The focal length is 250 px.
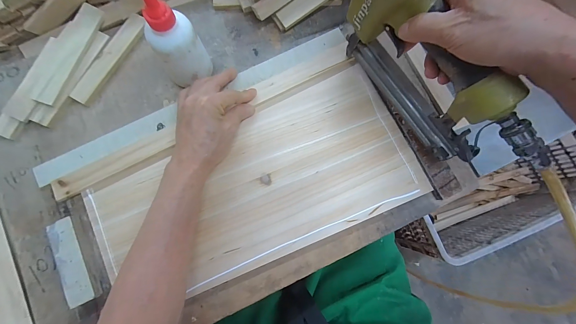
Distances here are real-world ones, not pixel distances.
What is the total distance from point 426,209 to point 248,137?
27.1cm

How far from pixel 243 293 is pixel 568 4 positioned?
557 mm

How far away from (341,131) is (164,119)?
0.250 metres

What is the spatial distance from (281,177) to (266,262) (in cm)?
11.3

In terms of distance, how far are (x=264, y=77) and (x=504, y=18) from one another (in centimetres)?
26.8

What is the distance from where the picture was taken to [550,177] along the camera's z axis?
0.780ft

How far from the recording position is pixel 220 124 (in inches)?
11.75

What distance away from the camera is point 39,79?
351mm

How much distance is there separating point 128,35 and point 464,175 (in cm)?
53.8

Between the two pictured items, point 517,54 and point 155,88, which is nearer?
point 517,54

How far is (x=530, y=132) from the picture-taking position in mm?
232

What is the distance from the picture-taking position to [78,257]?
0.310 metres

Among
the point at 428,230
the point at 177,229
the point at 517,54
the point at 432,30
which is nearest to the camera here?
the point at 517,54

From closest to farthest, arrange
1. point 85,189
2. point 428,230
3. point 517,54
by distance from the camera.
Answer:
point 517,54 → point 85,189 → point 428,230

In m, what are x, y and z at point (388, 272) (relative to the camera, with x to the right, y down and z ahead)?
(0.166, 0.183, 0.416)

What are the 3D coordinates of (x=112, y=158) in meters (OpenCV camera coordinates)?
(-0.234, -0.005, 0.336)

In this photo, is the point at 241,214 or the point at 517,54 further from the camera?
the point at 241,214

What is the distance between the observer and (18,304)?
1.004 ft

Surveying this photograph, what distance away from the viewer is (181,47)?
29.4 cm

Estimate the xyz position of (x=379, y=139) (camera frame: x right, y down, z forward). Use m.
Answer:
(0.132, -0.033, 0.363)

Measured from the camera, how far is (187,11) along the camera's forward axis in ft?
1.315

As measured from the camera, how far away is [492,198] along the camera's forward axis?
96.7 centimetres

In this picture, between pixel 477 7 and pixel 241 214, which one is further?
pixel 241 214
